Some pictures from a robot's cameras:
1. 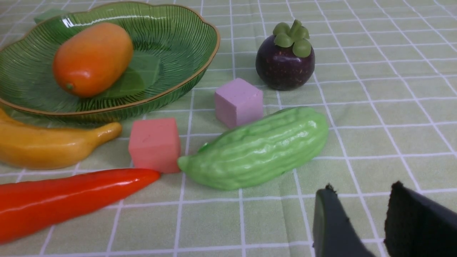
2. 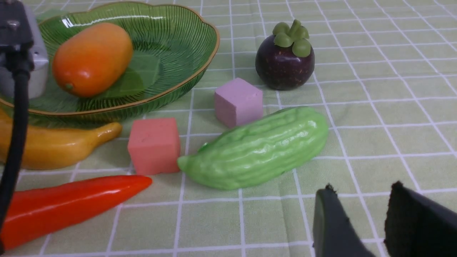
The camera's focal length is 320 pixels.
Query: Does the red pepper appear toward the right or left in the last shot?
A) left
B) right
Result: A
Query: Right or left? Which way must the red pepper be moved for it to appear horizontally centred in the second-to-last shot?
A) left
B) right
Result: B
